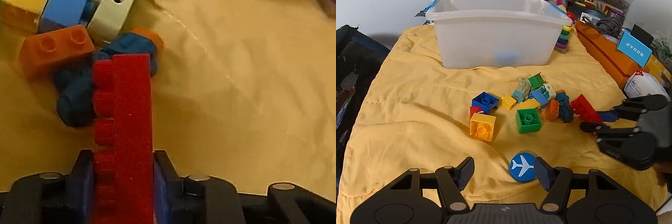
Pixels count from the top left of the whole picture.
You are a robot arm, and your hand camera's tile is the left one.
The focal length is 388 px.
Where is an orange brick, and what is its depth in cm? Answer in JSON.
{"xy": [54, 51], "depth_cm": 17.1}
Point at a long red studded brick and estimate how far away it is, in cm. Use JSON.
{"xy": [124, 147], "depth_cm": 12.6}
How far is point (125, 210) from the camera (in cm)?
11.8
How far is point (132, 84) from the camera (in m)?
0.131
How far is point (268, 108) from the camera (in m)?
0.213
